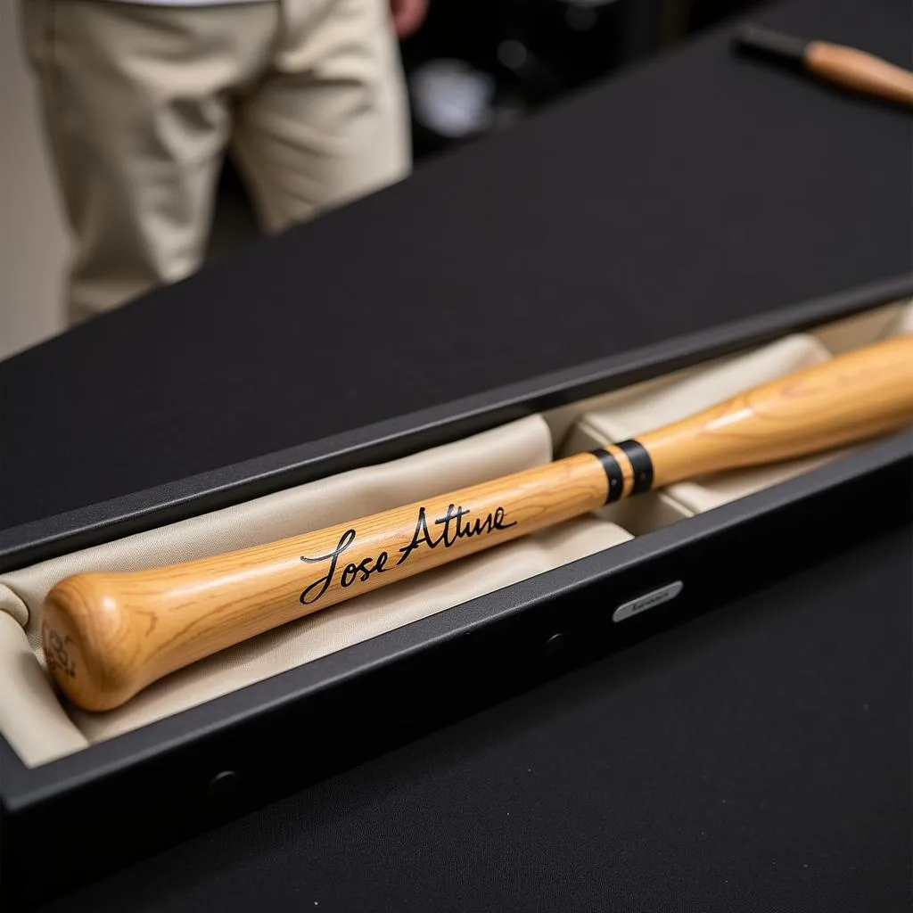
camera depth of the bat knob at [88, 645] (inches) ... 23.4
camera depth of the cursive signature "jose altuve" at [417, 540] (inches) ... 26.8
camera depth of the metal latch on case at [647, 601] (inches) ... 27.4
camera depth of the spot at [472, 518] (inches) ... 27.4
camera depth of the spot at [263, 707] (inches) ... 23.1
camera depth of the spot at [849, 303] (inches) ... 33.1
